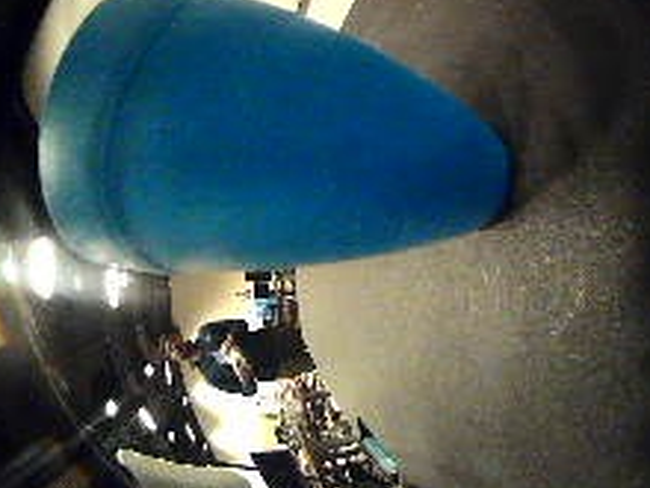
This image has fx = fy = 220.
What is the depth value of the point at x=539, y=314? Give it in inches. 2.3 inches
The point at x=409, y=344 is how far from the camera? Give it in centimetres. 14.6 centimetres
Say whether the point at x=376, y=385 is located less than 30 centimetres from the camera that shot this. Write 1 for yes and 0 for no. 1
